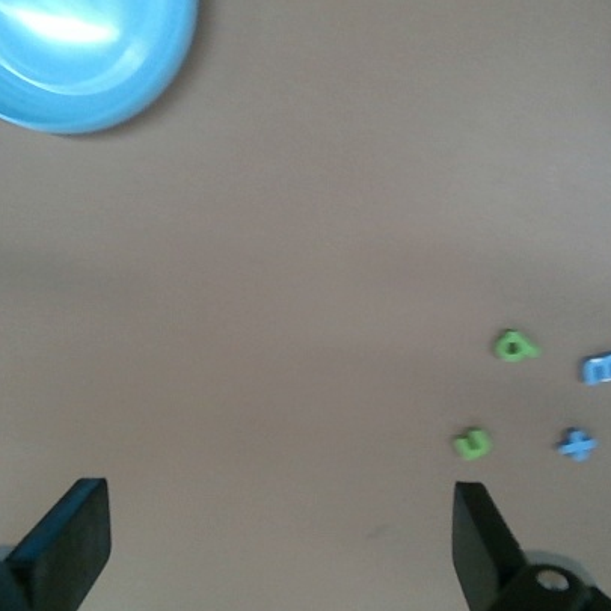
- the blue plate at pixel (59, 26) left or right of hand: Left
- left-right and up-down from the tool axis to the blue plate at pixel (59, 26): 17.8 cm to the left and 23.3 cm up
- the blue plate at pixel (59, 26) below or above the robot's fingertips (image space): Above
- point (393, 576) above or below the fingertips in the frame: Below
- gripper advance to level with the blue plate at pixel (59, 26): 28.1 cm
